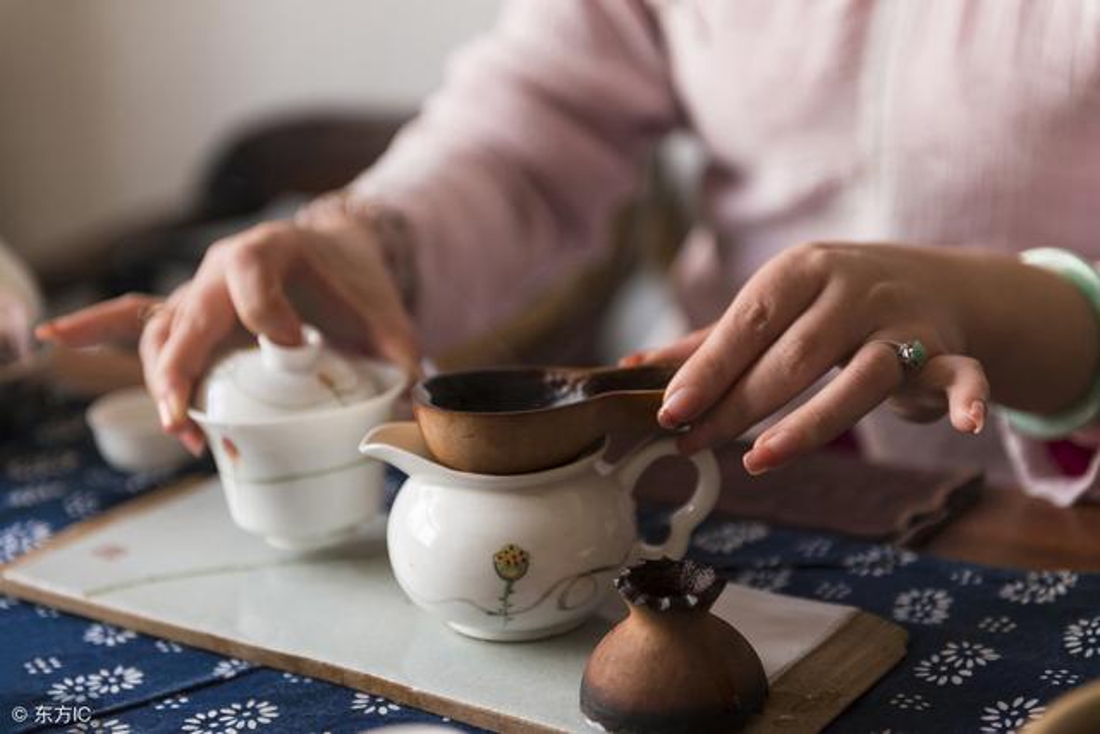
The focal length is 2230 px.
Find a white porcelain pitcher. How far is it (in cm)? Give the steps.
Position in the image: (521, 533)
Opposite edges: (387, 540), (710, 509)
Apparent size = sqrt((710 - 387)^2 + (540 - 509)^2) = 324 px
Real size: about 12.0 cm
Depth = focal length * real size / apparent size = 2230 * 12.0 / 324 = 82.6 cm
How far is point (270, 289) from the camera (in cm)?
96.2
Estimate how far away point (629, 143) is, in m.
1.254
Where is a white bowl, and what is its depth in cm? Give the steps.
Position in the image: (133, 432)
Opposite edges: (95, 401), (172, 468)
Apparent size = sqrt((172 - 95)^2 + (468 - 401)^2) = 102 px
Real size: about 4.9 cm
Depth = focal length * real size / apparent size = 2230 * 4.9 / 102 = 107.1 cm
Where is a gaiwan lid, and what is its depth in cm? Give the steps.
Position in the image: (282, 382)
Opposite edges: (196, 392), (368, 372)
Apparent size = sqrt((368 - 196)^2 + (392 - 372)^2) = 173 px
Real size: about 7.1 cm
Depth = focal length * real size / apparent size = 2230 * 7.1 / 173 = 91.5 cm
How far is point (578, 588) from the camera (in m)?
0.829
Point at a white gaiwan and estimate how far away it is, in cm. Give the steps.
Position in the image: (296, 439)
Opposite edges: (282, 346), (311, 547)
Apparent size = sqrt((311 - 282)^2 + (547 - 346)^2) = 203 px
Real size: about 8.4 cm
Depth = focal length * real size / apparent size = 2230 * 8.4 / 203 = 92.3 cm
